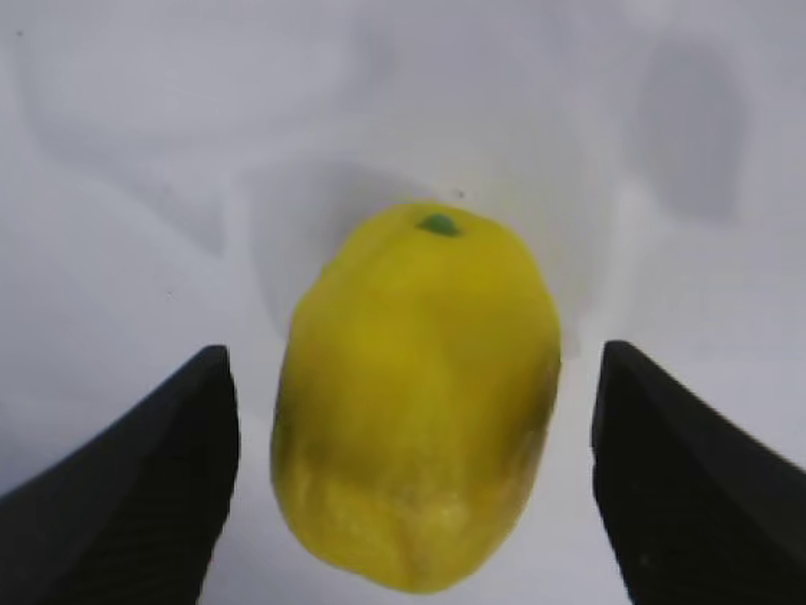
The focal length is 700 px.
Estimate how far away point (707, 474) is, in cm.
8.0
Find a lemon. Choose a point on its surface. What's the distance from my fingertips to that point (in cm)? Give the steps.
Where the fingertips would meet: at (409, 391), depth ~ 12.1 cm
Lemon: at (414, 416), depth ~ 10.4 cm
Ahead = object depth - fingertip depth = 10.4 - 12.1 = -1.7 cm
Right of the fingertips ~ 0.1 cm
Down from the fingertips ~ 0.0 cm
Total distance = sqrt(ahead**2 + right**2 + down**2) = sqrt((-1.7)**2 + 0.1**2 + 0.0**2) = 1.7 cm
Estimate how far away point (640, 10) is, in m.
0.119
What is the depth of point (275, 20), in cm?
14.0
